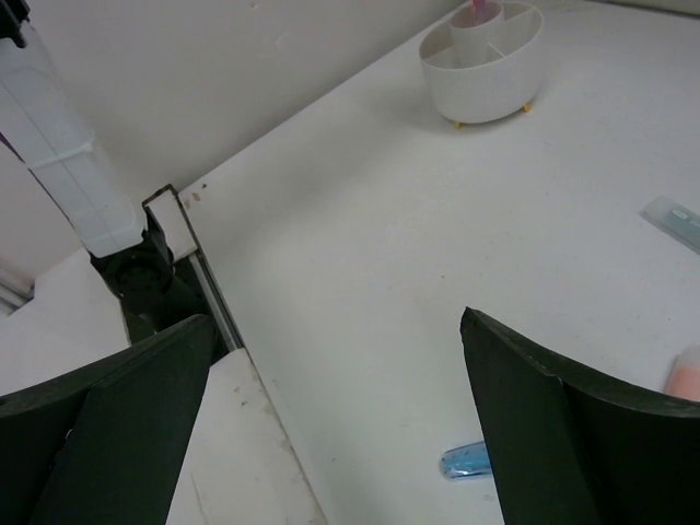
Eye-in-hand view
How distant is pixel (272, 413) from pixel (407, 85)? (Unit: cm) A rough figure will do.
approximately 54 cm
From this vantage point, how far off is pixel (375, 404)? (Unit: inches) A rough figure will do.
approximately 15 in
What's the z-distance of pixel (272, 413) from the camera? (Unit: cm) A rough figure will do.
approximately 42 cm
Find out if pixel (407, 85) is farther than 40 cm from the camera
yes
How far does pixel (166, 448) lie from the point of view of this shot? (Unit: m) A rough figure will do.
approximately 0.11 m
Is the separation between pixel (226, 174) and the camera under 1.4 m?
yes
